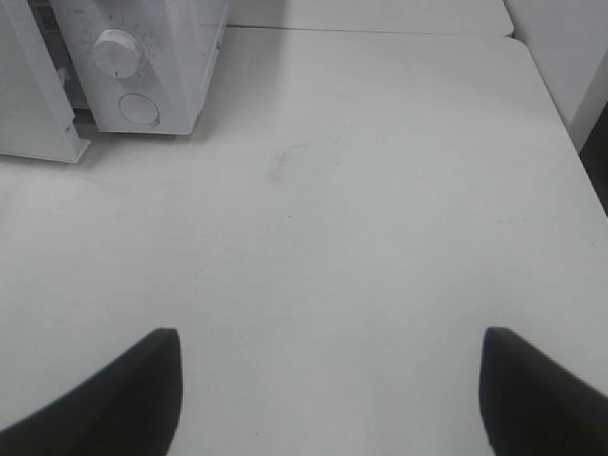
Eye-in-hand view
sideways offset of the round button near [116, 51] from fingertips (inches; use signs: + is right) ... -6.7
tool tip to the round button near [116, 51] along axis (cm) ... 35.6
